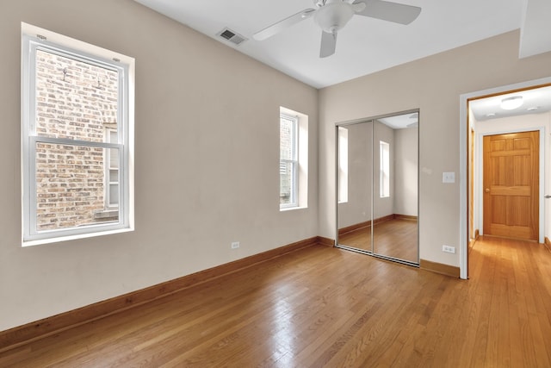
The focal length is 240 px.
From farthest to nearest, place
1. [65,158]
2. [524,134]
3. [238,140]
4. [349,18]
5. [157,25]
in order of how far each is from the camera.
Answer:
[524,134], [238,140], [157,25], [65,158], [349,18]

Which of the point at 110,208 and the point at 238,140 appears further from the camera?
the point at 238,140

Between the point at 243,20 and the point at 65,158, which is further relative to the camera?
the point at 243,20

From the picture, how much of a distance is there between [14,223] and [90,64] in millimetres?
1527

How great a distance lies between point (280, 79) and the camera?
393cm

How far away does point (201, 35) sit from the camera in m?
2.90

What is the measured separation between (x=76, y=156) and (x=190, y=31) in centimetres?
182

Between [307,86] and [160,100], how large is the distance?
2768 millimetres

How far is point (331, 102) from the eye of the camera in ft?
14.8

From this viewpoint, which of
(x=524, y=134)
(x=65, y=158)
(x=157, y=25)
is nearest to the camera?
(x=65, y=158)

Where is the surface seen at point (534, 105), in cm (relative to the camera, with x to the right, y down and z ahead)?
(434, -131, 407)

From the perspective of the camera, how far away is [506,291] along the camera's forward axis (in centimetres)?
269

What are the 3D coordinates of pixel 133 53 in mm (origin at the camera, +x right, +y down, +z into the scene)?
(-1404, -1281, 2395)

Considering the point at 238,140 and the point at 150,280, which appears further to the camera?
the point at 238,140

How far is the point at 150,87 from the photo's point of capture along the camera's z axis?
2510 mm

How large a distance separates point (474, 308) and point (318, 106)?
374cm

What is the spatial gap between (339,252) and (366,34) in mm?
3206

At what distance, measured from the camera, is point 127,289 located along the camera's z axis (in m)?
2.36

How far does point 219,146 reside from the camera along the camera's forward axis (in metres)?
3.09

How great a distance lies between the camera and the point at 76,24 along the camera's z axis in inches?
82.0

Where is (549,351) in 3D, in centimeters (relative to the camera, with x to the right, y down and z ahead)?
(199, 121, 176)

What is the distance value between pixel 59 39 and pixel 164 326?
260 centimetres

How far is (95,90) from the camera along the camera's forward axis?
2324 mm
